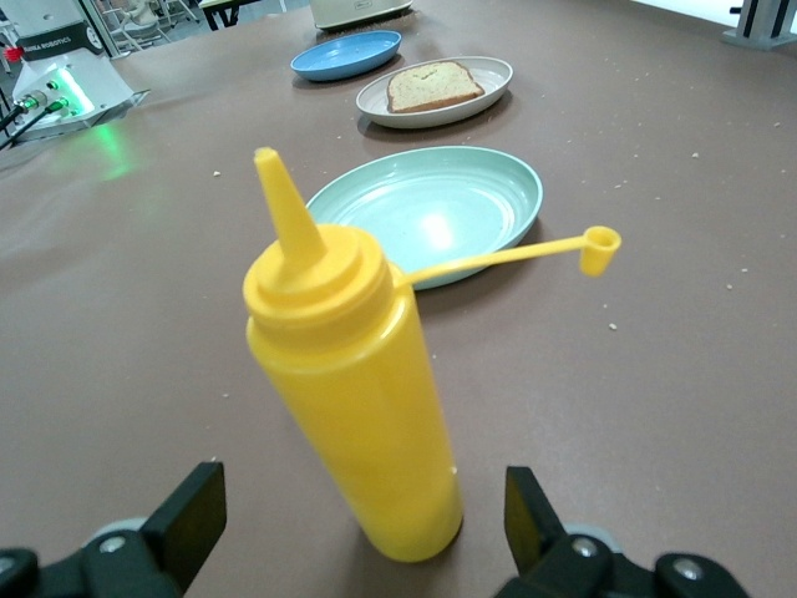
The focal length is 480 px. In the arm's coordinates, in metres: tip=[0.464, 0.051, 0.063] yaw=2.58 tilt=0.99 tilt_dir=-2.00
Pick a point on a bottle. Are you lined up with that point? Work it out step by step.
Bottle: pixel (349, 385)
Going straight down, the gripper lands at: (369, 476)
Error right in the picture ≈ 0.009 m, after correcting for the viewing angle (in raw pixels, the point is left of the landing spot)
Error up in the picture ≈ -0.007 m, after correcting for the viewing angle (in raw pixels, the point is above the landing spot)
Picture right, in the arm's axes = (cos(yaw), sin(yaw)) = (cos(2.58), sin(2.58)) = (-0.846, 0.533)
Picture up, in the arm's axes = (-sin(yaw), cos(yaw)) = (-0.533, -0.846)
Move = error right × picture right + error up × picture up = 0.009 × (-0.846, 0.533) + (-0.007) × (-0.533, -0.846) = (-0.004, 0.011) m
Target = tip + move = (0.464, 0.051) + (-0.004, 0.011) = (0.460, 0.062) m
Distance to move = √((-0.004)² + 0.011²) = 0.012 m
Lined up (within 0.02 m)? 0.012 < 0.02, so yes
